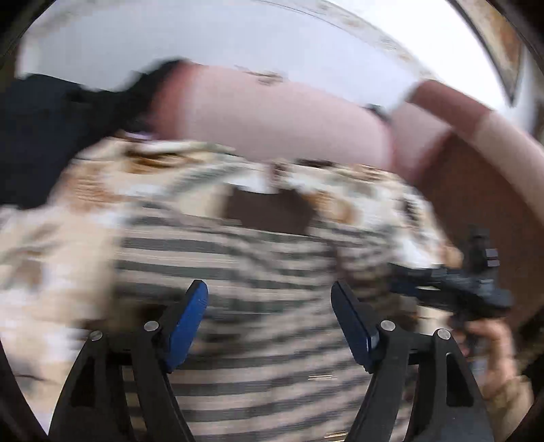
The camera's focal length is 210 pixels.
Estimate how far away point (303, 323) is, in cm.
23.0
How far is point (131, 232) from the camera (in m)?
0.25
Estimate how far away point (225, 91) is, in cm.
42.1
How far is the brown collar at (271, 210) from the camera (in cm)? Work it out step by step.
True size ≈ 15.1 cm
Opposite edges: (224, 205), (314, 215)
Apparent size = √((314 − 224)² + (215 − 205)²) = 91 px
Depth = focal length × true size / apparent size = 210 × 15.1 / 91 = 34.8 cm
